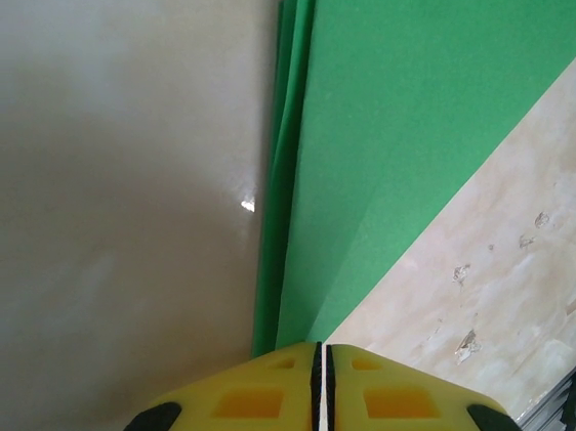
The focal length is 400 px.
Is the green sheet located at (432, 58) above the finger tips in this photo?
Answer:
yes
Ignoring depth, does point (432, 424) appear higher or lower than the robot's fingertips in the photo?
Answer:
lower
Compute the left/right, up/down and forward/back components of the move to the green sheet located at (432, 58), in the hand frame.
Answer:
right: 2.3 centimetres, up: 6.4 centimetres and forward: 2.5 centimetres
